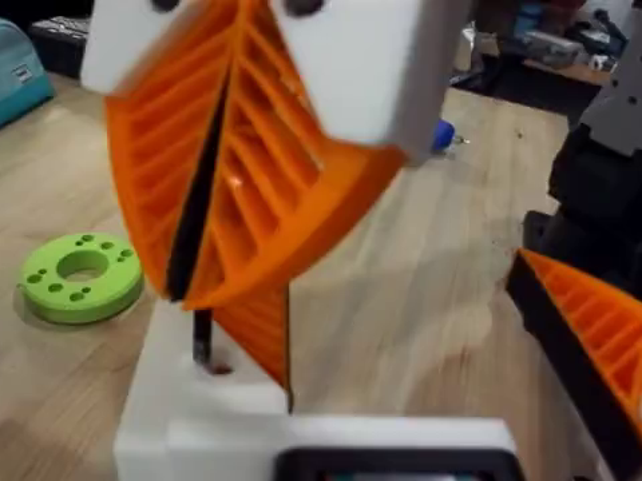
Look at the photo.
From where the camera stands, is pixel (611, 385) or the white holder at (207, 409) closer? white holder at (207, 409)
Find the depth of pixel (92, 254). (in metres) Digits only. 0.378
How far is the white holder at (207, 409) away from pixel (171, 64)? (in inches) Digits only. 3.8
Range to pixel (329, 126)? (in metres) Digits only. 0.108
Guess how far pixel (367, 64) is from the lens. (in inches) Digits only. 4.1
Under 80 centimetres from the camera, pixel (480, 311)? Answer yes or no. yes
